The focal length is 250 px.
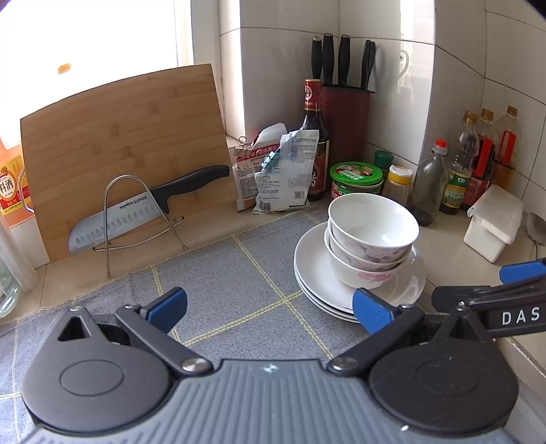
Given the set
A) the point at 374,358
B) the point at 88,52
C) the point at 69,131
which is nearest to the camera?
the point at 374,358

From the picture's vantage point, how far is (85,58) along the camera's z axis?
356 millimetres

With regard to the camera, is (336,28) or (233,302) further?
(336,28)

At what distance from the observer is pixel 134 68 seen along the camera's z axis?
439mm

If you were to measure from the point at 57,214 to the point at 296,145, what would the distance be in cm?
42.2

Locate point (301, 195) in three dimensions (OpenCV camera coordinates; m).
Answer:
(0.058, -0.063, 0.469)

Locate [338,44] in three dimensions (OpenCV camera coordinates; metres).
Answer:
(0.155, -0.421, 0.454)

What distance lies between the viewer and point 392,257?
0.820 feet

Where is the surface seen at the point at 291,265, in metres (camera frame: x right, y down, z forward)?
(0.031, 0.055, 0.374)

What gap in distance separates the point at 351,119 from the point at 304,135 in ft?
0.413

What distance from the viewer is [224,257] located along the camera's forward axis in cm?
39.3

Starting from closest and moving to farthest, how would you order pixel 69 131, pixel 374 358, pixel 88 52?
pixel 374 358
pixel 69 131
pixel 88 52

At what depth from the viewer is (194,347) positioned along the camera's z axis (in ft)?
0.876

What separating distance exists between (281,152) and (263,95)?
0.143m

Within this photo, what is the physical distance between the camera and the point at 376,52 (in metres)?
0.403

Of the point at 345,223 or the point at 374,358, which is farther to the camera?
the point at 345,223

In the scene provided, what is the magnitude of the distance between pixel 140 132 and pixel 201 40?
267 millimetres

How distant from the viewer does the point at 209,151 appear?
398 mm

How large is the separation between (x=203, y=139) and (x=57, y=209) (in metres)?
0.270

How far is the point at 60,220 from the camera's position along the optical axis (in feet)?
0.979

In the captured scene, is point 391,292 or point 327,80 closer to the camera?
point 391,292

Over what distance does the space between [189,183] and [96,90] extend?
231 millimetres

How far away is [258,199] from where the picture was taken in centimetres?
47.9
